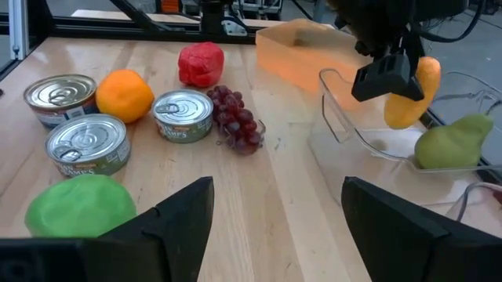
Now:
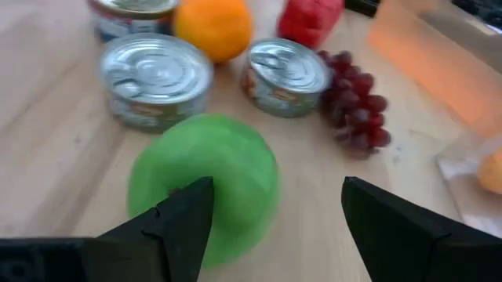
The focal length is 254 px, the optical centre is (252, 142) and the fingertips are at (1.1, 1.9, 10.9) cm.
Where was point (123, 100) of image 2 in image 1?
[68, 164]
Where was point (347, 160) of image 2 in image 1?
[238, 158]
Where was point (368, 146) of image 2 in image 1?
[247, 145]
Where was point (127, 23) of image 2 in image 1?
[63, 113]
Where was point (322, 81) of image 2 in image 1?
[209, 111]
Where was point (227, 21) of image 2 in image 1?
[130, 93]
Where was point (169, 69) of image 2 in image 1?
[97, 135]
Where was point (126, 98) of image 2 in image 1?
[69, 162]
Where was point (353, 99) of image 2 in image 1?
[227, 117]
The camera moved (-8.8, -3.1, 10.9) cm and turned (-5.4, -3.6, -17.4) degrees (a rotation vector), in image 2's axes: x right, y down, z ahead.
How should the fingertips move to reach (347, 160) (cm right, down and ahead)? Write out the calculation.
In image 1: (238, 158)
Lens distortion: small
Without the rotation = (238, 158) rotated by (5.4, 3.6, 17.4) degrees = (253, 132)
Parallax in x = 253 − 347 = -94 px
Pixels from centre = 253 − 252 = 1 px
Depth = (focal length × move right − pixels from centre × move ahead) / parallax = (254 × (-8.8) − 1 × 10.9) / (-94) = (-2235.2 − 10.9) / (-94) = -2246.1 / (-94) = 23.9 cm
Right of the camera = (x − centre x) × depth / focal length = (347 − 252) × 23.9 / 254 = 8.9 cm
Down from the camera = (y − centre y) × depth / focal length = (160 − 142) × 23.9 / 254 = 1.7 cm
From the fingertips = (right, down, depth) − fingertips = (8.9, 1.7, 23.9) − (1.1, 1.9, 10.9) = (7.8, -0.2, 13.0) cm
If I closed now, would that point be between the fingertips? no
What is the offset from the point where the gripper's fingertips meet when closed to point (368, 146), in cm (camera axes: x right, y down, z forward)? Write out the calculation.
In image 1: (247, 145)
Lens distortion: small
Without the rotation = (247, 145) rotated by (5.4, 3.6, 17.4) degrees = (266, 122)
Parallax in x = 266 − 368 = -102 px
Pixels from centre = 266 − 252 = 14 px
Depth = (focal length × move right − pixels from centre × move ahead) / parallax = (254 × (-8.8) − 14 × 10.9) / (-102) = (-2235.2 − 152.6) / (-102) = -2387.8 / (-102) = 23.4 cm
Right of the camera = (x − centre x) × depth / focal length = (368 − 252) × 23.4 / 254 = 10.7 cm
Down from the camera = (y − centre y) × depth / focal length = (146 − 142) × 23.4 / 254 = 0.4 cm
From the fingertips = (right, down, depth) − fingertips = (10.7, 0.4, 23.4) − (1.1, 1.9, 10.9) = (9.6, -1.5, 12.5) cm
If I closed now, would that point be between the fingertips? no
